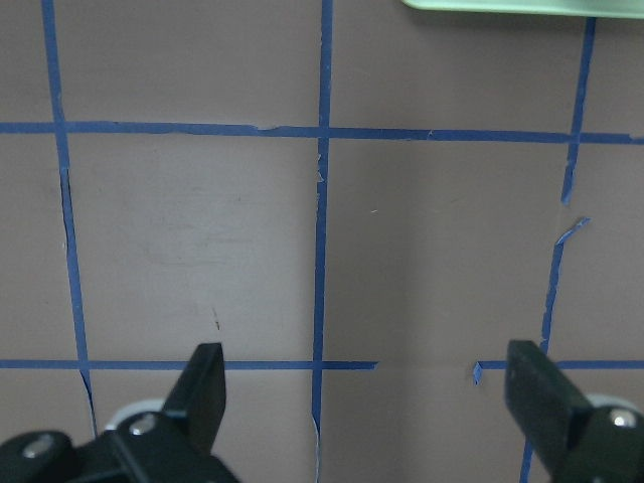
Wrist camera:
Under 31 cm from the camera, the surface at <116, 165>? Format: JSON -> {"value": false}
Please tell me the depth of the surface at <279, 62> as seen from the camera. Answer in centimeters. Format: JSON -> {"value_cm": 41.9}
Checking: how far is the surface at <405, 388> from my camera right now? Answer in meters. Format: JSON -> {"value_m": 0.502}
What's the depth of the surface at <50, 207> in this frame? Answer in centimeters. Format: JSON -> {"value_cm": 43.9}
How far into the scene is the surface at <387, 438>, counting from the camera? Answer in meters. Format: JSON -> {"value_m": 0.515}
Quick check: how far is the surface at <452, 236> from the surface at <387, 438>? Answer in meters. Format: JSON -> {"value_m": 0.233}
